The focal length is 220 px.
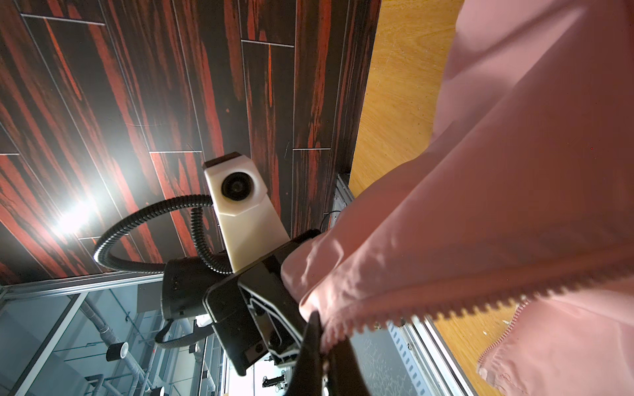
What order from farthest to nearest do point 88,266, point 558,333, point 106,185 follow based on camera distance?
point 88,266 > point 106,185 > point 558,333

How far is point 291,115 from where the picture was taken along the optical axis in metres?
0.566

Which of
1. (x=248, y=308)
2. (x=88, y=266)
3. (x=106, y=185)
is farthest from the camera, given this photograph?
(x=88, y=266)

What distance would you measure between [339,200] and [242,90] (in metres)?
0.392

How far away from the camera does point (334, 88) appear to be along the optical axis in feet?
1.842

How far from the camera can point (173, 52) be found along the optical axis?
0.436 metres

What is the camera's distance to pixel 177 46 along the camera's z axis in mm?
433

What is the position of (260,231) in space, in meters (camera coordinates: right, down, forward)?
(-0.049, 0.026, 0.173)

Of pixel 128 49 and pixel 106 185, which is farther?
pixel 106 185

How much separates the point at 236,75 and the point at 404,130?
0.376m

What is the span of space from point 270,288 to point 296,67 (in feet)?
1.654

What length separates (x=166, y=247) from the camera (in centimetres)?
67.4

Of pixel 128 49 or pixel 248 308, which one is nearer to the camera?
pixel 248 308

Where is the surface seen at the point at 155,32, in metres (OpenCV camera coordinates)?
(-0.314, -0.287, 0.413)

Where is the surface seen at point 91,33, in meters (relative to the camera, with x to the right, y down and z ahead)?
(-0.410, -0.269, 0.391)

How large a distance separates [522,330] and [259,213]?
28.2cm

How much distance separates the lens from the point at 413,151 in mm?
362

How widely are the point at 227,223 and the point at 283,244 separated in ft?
0.148

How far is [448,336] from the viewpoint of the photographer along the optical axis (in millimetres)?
318

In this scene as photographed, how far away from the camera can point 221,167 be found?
0.145m

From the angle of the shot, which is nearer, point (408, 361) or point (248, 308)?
point (248, 308)

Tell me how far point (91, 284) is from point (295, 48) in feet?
2.723

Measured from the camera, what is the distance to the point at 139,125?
0.484 meters
